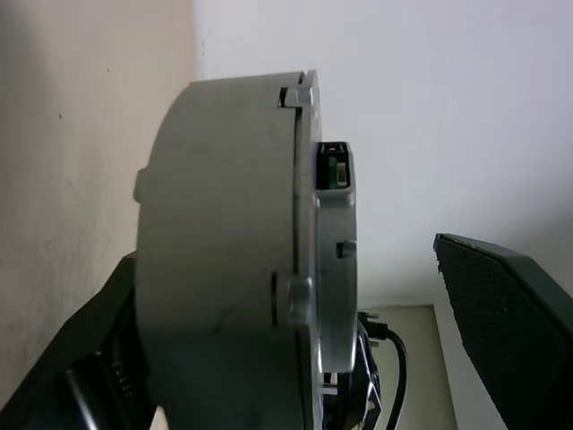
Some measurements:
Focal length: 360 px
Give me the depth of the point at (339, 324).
~7.5 cm
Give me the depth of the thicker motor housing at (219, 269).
~6.0 cm
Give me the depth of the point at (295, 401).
~6.3 cm
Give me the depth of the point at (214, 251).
~6.0 cm
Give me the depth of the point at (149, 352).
~6.2 cm
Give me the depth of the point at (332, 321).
~7.5 cm
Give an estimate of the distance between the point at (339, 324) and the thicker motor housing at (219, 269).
~3.0 cm
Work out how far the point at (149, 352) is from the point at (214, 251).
~2.2 cm
